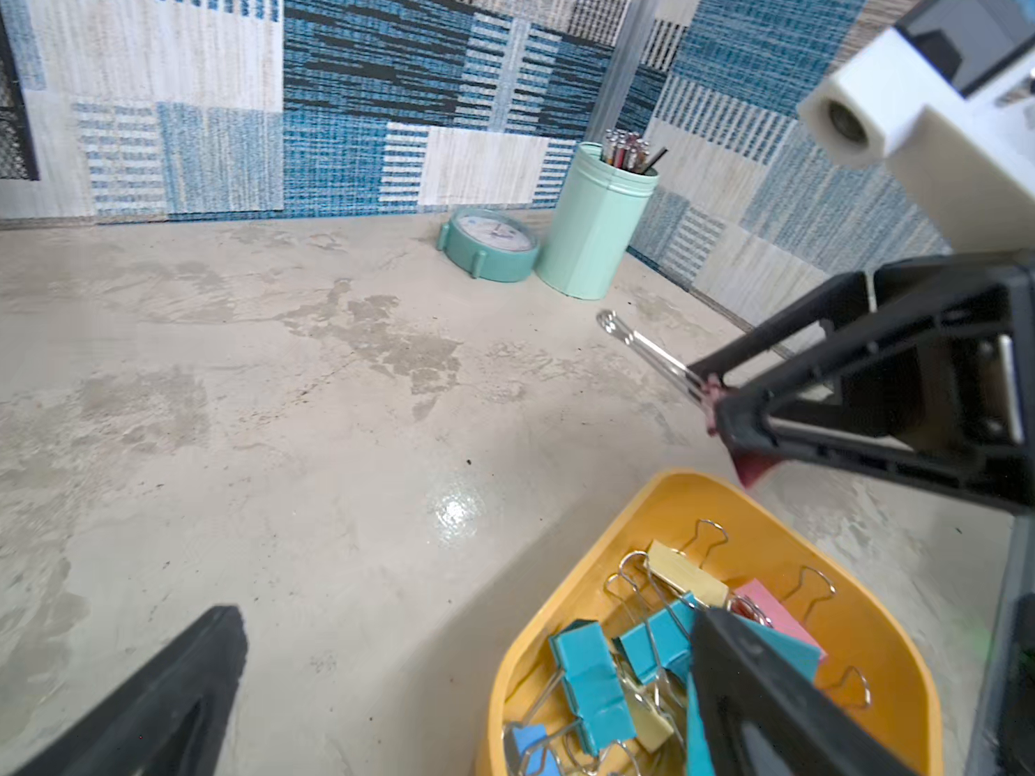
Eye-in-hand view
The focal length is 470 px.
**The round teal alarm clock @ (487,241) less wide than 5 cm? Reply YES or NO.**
NO

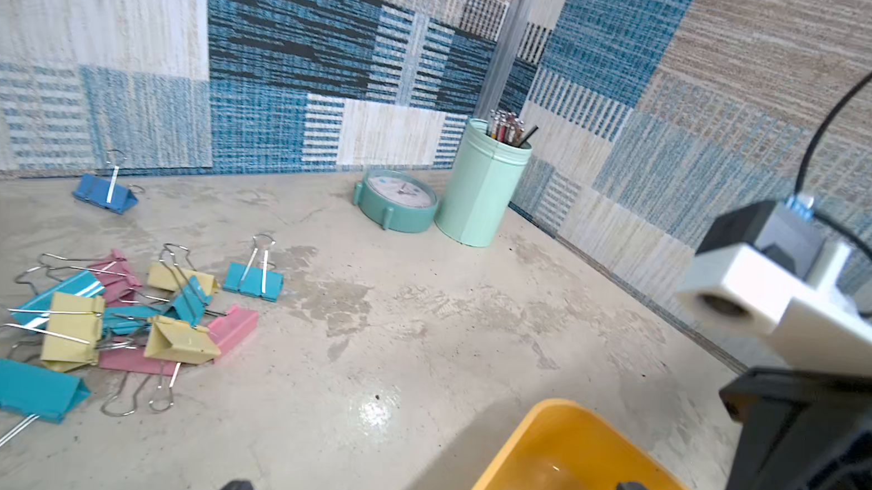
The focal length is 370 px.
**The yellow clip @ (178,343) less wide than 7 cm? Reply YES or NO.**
YES

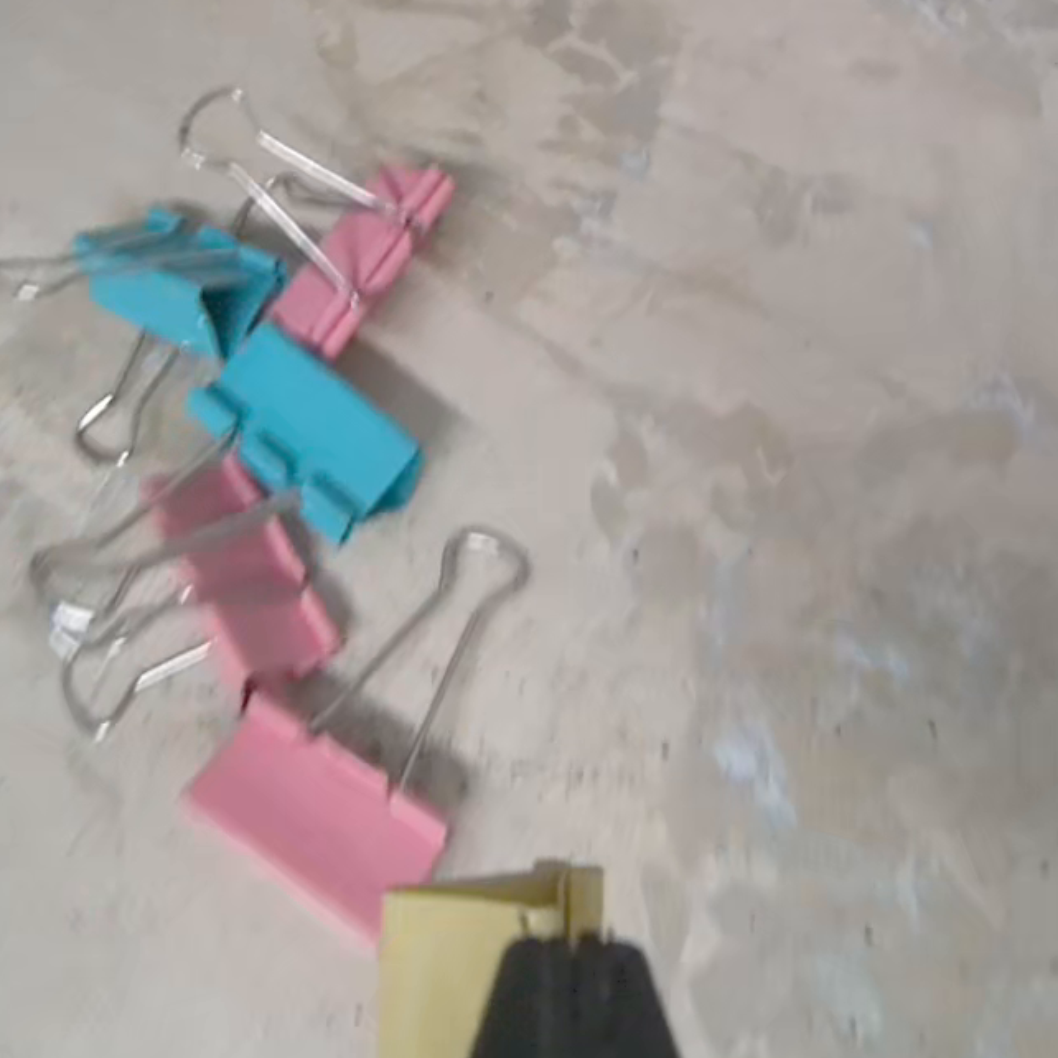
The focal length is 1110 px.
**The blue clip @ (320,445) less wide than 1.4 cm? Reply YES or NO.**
NO

